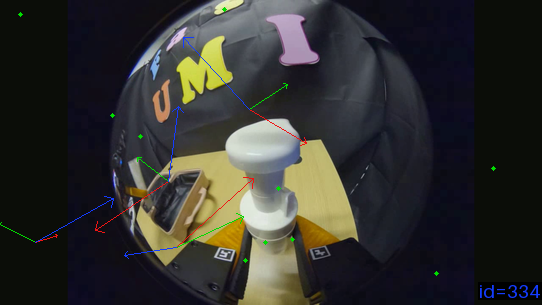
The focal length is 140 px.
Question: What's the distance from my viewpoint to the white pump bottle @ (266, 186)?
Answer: 73 mm

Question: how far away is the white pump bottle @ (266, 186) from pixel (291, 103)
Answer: 616 mm

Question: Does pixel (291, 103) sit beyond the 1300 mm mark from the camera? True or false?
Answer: False

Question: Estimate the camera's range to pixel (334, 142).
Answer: 698 mm

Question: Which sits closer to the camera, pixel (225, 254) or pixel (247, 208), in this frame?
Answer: Pixel (225, 254)

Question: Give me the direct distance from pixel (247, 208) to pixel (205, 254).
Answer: 51 mm

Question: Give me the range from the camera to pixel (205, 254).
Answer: 62 mm

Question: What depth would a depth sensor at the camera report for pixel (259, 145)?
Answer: 62 mm

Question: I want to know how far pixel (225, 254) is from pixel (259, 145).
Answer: 77 mm

